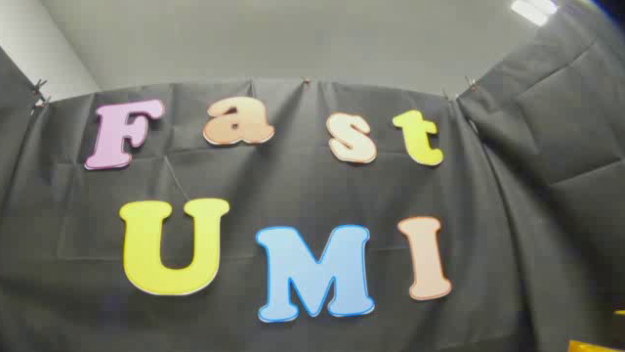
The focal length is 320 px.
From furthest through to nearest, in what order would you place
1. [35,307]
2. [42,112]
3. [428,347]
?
[42,112], [428,347], [35,307]

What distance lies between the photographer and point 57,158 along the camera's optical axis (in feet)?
2.971

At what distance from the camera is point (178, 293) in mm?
772

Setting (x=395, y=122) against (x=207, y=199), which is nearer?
(x=207, y=199)

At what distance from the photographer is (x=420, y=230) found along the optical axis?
1072mm

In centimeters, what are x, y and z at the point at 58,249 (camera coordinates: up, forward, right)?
(-22.3, 71.5, -79.2)

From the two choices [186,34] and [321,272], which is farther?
[186,34]

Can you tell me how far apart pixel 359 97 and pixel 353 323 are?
1.093 meters

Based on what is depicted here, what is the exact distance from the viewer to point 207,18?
2.215 metres

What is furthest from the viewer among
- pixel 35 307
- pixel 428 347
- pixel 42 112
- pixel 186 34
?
pixel 186 34

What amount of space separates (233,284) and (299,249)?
0.765ft

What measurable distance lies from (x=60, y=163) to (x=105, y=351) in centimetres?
80.3

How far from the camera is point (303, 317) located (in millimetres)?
832

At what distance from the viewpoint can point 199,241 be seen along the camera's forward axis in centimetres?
87.3

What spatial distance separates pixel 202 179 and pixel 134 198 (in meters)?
0.245

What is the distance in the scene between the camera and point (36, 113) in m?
0.989

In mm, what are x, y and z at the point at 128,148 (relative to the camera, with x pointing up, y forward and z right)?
(154, 1042, -681)

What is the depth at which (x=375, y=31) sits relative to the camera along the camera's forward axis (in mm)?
2458

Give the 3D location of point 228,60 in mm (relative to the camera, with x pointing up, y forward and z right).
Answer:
(1231, 2613, -680)

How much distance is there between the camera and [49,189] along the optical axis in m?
0.821

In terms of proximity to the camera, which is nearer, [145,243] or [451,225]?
[145,243]

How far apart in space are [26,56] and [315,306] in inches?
96.85

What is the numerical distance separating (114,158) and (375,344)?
1163mm
